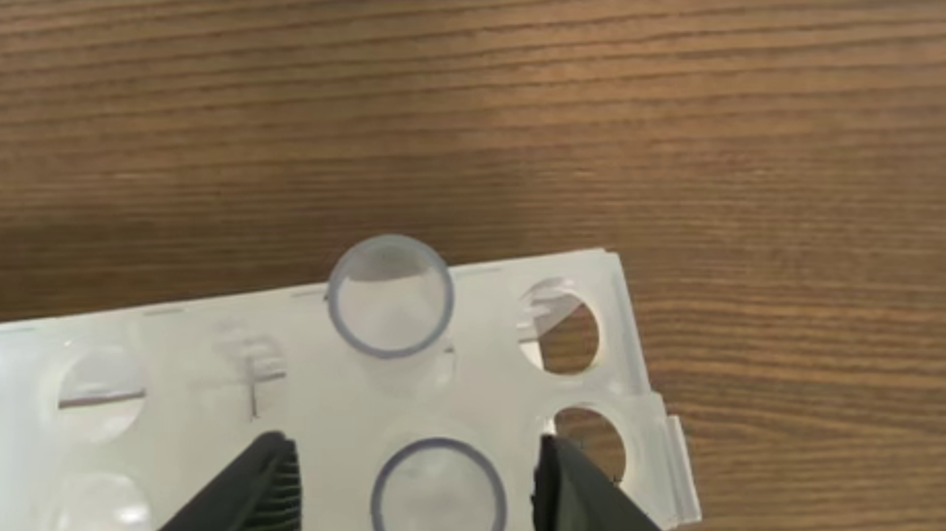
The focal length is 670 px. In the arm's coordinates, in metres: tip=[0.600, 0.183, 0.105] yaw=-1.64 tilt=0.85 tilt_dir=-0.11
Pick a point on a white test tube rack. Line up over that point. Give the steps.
White test tube rack: pixel (171, 445)
Where the gripper would land: (408, 481)
Offset right in the picture ≈ -0.043 m
Offset up in the picture ≈ 0.005 m
Picture right, in the arm's axes = (cos(yaw), sin(yaw)) = (cos(-1.64), sin(-1.64)) = (-0.069, -0.998)
Picture up, in the arm's axes = (-sin(yaw), cos(yaw)) = (0.998, -0.069)
Move = offset right × picture right + offset up × picture up = -0.043 × (-0.069, -0.998) + 0.005 × (0.998, -0.069) = (0.008, 0.043) m
Target = tip + move = (0.600, 0.183) + (0.008, 0.043) = (0.608, 0.226) m
Distance to move = √(0.008² + 0.043²) = 0.044 m
Lined up already (within 0.02 m)? 0.044 ≥ 0.02, so no
